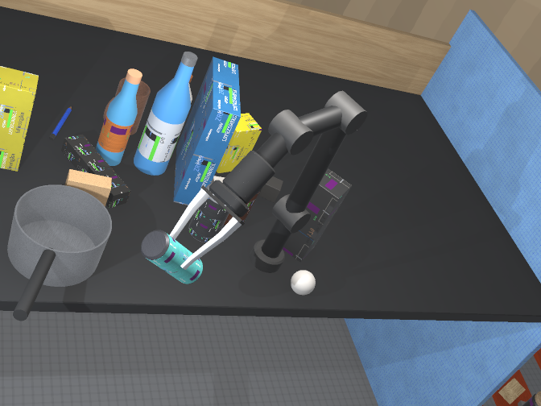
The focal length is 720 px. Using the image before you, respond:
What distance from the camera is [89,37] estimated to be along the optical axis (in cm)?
194.6

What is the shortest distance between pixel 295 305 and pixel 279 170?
1.463ft

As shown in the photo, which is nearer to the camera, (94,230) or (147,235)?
(147,235)

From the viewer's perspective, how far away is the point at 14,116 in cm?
139.5

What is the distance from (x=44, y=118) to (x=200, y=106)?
14.20 inches

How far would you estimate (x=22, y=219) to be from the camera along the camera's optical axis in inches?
53.83

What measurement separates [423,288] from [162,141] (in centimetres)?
70.6

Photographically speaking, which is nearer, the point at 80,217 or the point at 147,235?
the point at 147,235

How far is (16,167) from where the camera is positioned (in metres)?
1.481

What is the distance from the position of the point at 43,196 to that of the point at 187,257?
32.5cm

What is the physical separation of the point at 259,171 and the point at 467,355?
122.6 cm

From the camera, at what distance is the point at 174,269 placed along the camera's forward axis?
1.232m

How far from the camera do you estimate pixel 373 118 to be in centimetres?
223.8

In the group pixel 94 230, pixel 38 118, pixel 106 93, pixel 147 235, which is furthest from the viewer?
pixel 106 93

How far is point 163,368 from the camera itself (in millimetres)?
2313

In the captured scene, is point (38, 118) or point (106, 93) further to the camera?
point (106, 93)

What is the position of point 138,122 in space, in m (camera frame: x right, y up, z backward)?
(-0.308, 0.190, -1.704)

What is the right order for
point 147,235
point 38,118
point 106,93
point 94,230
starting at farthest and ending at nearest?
point 106,93, point 38,118, point 94,230, point 147,235

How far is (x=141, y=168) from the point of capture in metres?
1.631

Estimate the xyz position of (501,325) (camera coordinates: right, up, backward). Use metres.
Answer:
(0.666, -0.351, -2.048)

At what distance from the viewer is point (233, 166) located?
5.740 ft

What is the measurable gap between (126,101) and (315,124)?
45.4 cm

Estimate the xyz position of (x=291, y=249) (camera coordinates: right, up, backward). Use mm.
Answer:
(48, -104, -1614)
